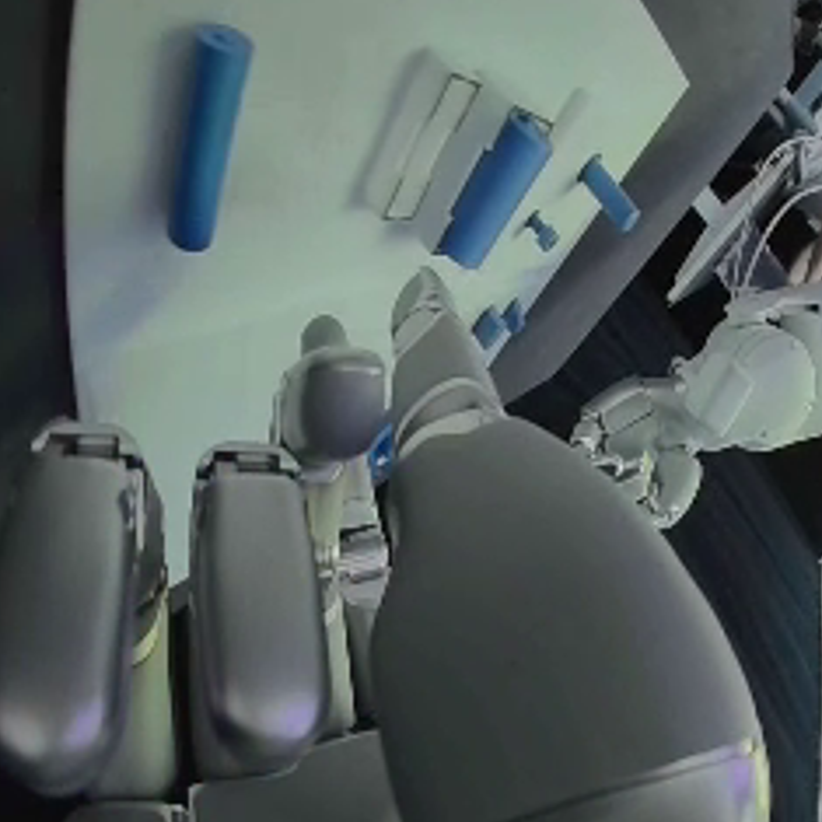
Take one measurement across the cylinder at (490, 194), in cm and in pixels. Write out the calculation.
True span: about 6.1 cm
Edge pixels: (451, 257), (537, 121)
Apparent span = sqrt((537 - 451)^2 + (257 - 121)^2) = 161 px
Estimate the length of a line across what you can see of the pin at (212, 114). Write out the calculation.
True span: about 5.0 cm
Edge pixels: (192, 251), (225, 26)
Apparent span = sqrt((225 - 192)^2 + (251 - 26)^2) = 227 px
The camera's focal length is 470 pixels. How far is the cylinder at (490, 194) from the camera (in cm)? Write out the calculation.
Distance = focal length * true span / apparent span = 470 * 6.1 / 161 = 17.8 cm
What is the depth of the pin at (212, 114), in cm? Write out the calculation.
Distance = focal length * true span / apparent span = 470 * 5.0 / 227 = 10.4 cm
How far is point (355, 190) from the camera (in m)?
0.173
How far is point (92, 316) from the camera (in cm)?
12.6
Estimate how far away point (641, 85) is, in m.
0.256
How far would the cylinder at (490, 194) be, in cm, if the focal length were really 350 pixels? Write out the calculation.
Distance = focal length * true span / apparent span = 350 * 6.1 / 161 = 13.3 cm
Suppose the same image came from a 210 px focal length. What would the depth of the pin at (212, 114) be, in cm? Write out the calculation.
Distance = focal length * true span / apparent span = 210 * 5.0 / 227 = 4.6 cm
